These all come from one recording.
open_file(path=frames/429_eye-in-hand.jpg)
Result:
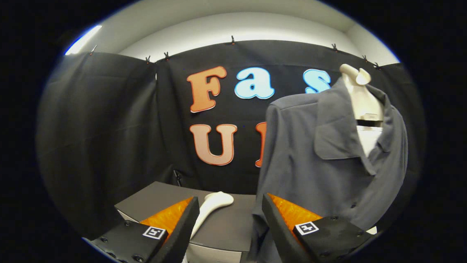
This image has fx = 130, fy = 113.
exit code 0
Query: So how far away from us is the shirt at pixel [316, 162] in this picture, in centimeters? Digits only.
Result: 19.4
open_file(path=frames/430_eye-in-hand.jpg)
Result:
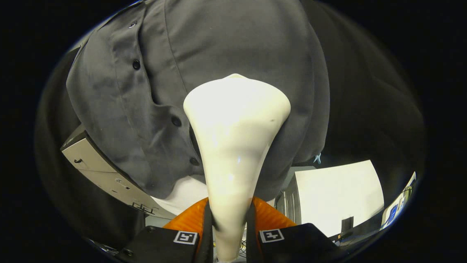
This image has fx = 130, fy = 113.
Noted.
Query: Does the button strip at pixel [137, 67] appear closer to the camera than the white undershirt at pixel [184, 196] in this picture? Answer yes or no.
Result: yes
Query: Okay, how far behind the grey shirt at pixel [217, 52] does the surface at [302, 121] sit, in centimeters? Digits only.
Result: 3.2
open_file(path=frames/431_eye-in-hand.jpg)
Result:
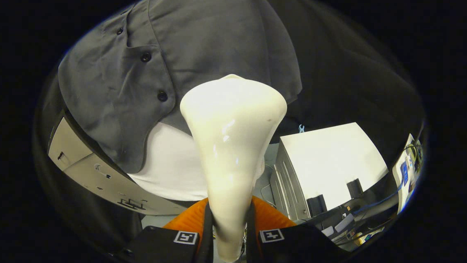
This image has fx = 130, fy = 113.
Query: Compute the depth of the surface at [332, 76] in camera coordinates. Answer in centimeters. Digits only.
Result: 64.5
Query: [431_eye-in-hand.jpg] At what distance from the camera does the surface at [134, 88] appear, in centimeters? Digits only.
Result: 13.8
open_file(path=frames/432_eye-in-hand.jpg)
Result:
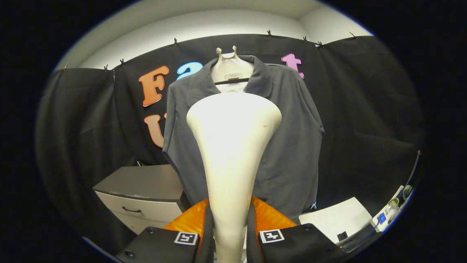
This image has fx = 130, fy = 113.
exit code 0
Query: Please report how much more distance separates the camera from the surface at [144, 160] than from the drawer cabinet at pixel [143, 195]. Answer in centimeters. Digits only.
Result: 70.3
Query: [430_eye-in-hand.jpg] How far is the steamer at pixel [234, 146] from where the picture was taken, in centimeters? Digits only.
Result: 10.9
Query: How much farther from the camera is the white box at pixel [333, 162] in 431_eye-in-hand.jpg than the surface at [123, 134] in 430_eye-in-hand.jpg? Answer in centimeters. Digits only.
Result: 25.2
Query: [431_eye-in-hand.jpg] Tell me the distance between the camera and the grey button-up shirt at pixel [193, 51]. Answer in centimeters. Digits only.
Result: 12.5
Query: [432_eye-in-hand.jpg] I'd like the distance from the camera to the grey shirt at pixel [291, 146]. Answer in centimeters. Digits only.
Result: 33.5
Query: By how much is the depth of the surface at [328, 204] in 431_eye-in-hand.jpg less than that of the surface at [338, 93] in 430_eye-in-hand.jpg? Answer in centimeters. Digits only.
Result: 26.9
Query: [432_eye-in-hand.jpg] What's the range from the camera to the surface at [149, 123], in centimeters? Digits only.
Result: 95.8
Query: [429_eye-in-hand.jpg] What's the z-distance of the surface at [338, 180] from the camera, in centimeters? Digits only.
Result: 17.5
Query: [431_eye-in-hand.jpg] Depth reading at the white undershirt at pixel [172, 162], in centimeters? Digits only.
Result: 23.1
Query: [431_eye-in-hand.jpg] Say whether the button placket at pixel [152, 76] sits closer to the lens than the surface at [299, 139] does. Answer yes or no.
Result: yes
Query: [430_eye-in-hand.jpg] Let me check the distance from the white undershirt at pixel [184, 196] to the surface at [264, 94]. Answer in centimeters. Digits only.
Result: 28.0
